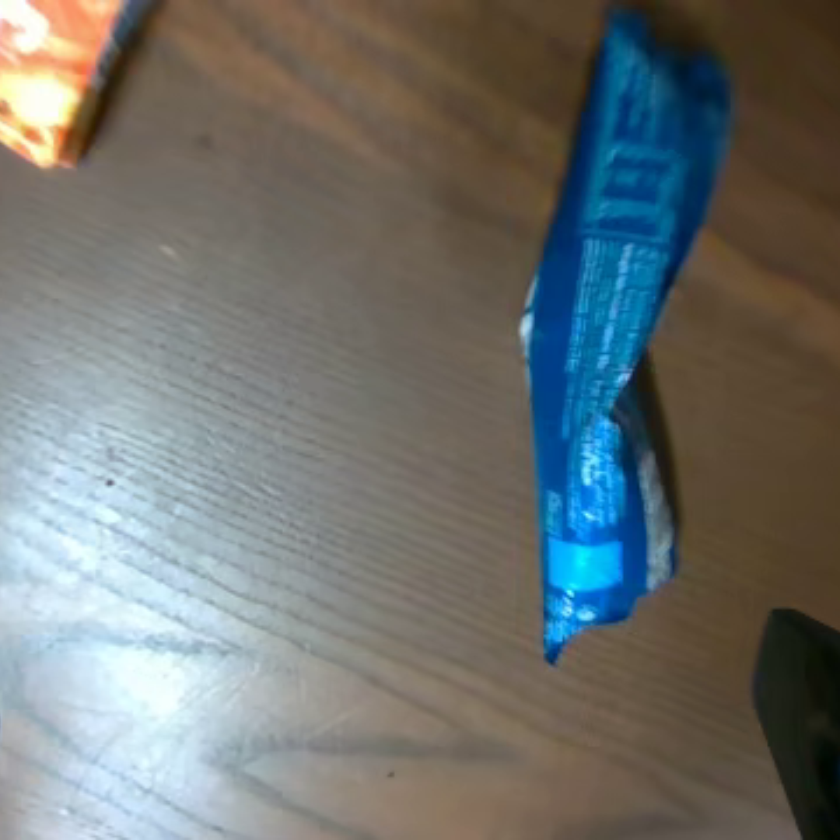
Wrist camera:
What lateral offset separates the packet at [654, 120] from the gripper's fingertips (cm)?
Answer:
7.9 right
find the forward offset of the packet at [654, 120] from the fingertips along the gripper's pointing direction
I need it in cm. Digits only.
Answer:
14.0
